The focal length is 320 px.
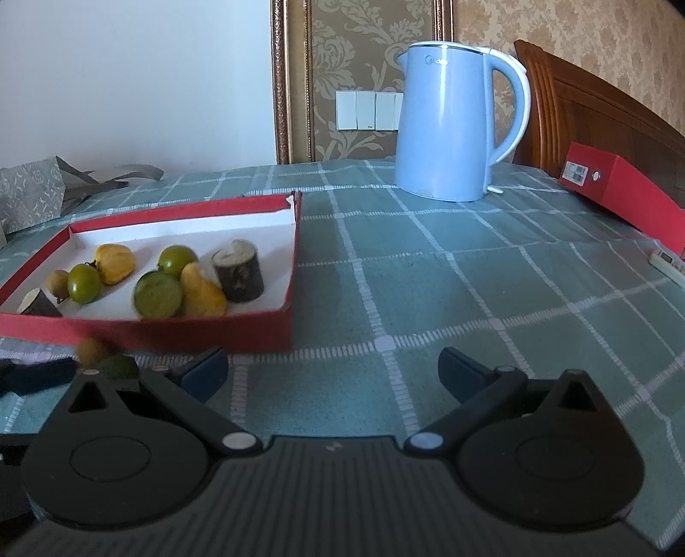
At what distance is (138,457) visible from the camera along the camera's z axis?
44 millimetres

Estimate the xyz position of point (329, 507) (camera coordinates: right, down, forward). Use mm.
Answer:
(-1, 37, 40)

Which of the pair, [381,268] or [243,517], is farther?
[381,268]

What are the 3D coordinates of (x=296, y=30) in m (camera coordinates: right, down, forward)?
(-0.076, -0.501, 0.524)

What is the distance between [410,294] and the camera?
24.8 centimetres

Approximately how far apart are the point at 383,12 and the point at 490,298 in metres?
0.662

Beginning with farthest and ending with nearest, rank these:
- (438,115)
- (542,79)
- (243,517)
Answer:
(542,79), (438,115), (243,517)

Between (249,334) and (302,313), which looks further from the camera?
(302,313)

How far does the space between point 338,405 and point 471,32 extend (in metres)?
0.902

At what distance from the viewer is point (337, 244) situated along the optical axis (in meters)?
0.322

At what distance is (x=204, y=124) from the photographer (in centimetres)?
67.8

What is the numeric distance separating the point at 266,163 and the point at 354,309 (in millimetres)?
628

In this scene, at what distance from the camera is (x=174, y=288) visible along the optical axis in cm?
18.3

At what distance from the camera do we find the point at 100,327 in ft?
0.545

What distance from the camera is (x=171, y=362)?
0.596 ft

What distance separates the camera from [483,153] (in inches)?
16.00

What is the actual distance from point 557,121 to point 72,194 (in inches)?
45.41

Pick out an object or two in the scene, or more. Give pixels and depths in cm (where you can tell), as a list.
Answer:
- light blue kettle (458, 124): 38.9 cm
- red box (625, 193)
- teal checked cloth (471, 279): 26.3 cm
- shallow red tray (180, 332): 17.3 cm
- small brown round fruit (92, 351): 16.0 cm
- grey patterned bag (30, 193)
